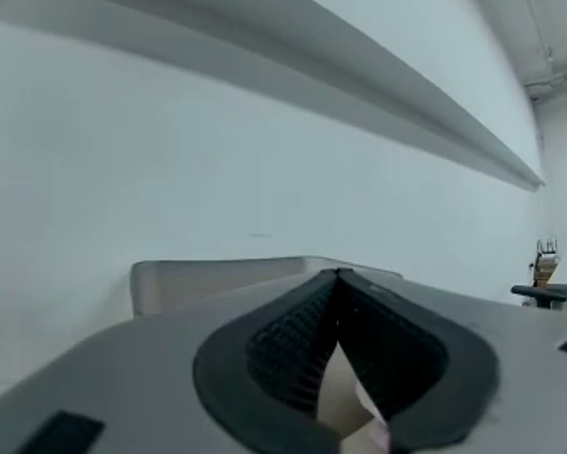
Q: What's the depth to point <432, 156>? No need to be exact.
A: roughly 856mm
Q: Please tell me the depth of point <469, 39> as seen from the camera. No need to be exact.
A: roughly 844mm
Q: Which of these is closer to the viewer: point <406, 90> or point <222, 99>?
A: point <222, 99>
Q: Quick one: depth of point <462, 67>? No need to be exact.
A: roughly 737mm
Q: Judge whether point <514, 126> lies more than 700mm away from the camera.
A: yes
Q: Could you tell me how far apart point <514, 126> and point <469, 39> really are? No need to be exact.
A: roughly 980mm
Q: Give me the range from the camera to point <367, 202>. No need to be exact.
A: roughly 660mm
